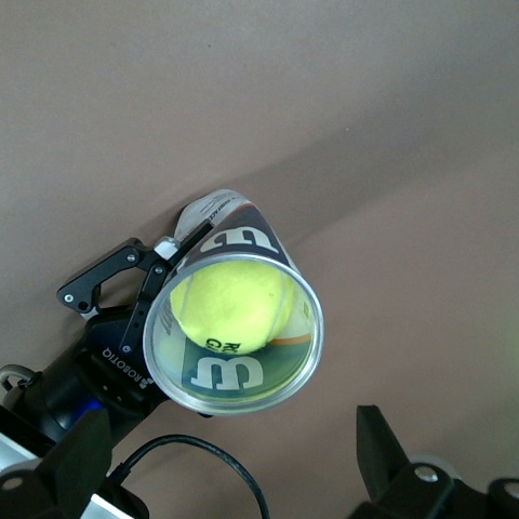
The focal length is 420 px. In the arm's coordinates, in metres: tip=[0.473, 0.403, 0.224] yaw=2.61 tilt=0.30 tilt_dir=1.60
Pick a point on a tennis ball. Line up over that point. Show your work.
Tennis ball: at (231, 307)
Going straight down, the gripper lands at: (220, 327)
Error right in the picture ≈ 0.006 m
Error up in the picture ≈ 0.011 m
Picture right, in the arm's axes = (cos(yaw), sin(yaw)) = (cos(2.61), sin(2.61)) = (-0.862, 0.507)
Picture up, in the arm's axes = (-sin(yaw), cos(yaw)) = (-0.507, -0.862)
Move = error right * picture right + error up * picture up = 0.006 * (-0.862, 0.507) + 0.011 * (-0.507, -0.862) = (-0.011, -0.006) m
Goal = tip + move = (0.473, 0.403) + (-0.011, -0.006) = (0.462, 0.397) m
Distance to move = sqrt((-0.011)^2 + (-0.006)^2) = 0.013 m
Lined up before the move (within 0.02 m)? 0.013 < 0.02, so yes
